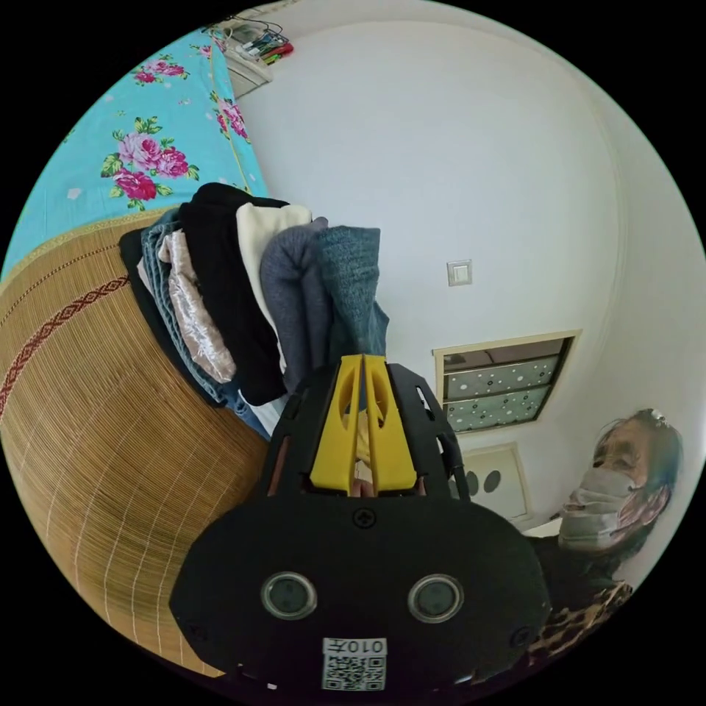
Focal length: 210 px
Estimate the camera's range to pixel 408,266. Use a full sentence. In camera coordinates, pixel 408,266 has a depth of 122.3 centimeters.
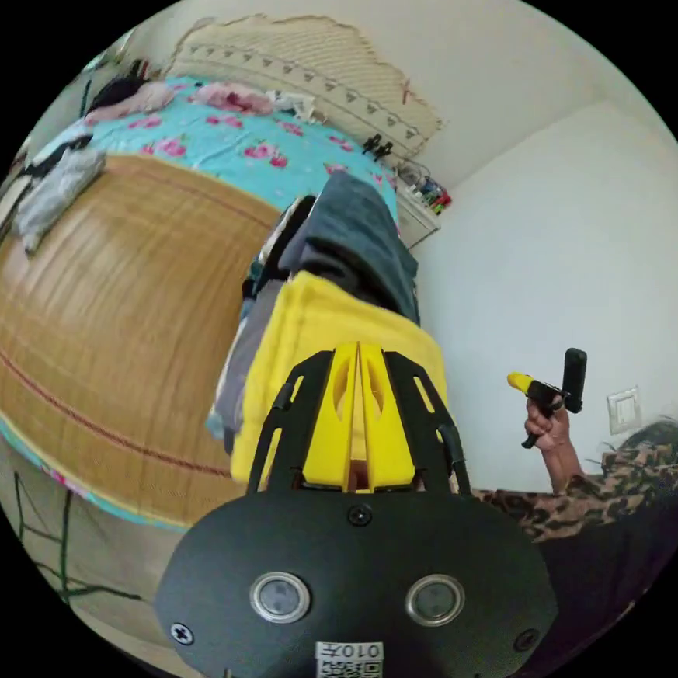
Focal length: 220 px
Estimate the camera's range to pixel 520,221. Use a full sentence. In camera coordinates, pixel 520,221 has a depth of 103.7 centimeters.
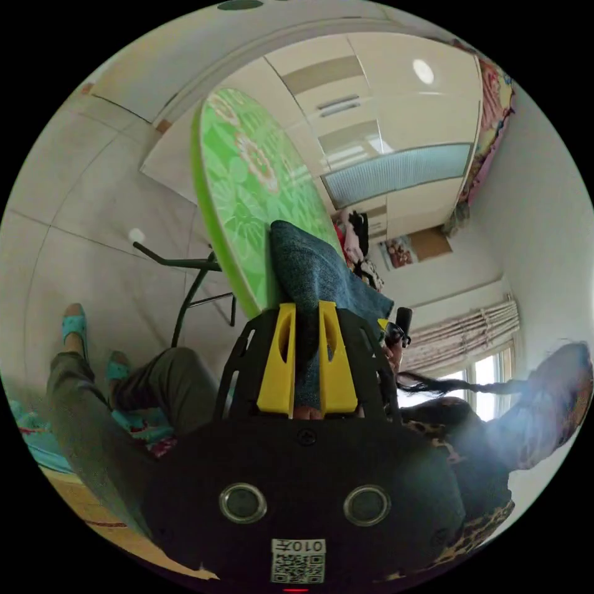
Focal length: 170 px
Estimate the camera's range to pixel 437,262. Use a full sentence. In camera coordinates, pixel 437,262 has a depth of 237.9 centimeters.
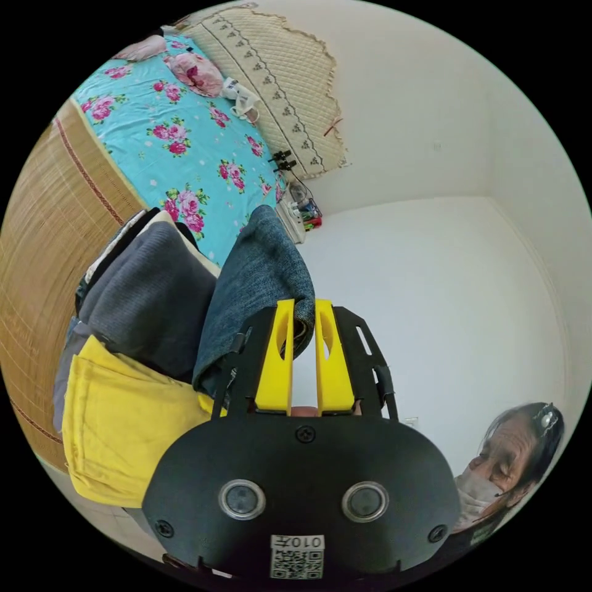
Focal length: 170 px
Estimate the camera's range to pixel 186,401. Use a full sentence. In camera coordinates, pixel 186,401 has a depth of 24.8 centimeters.
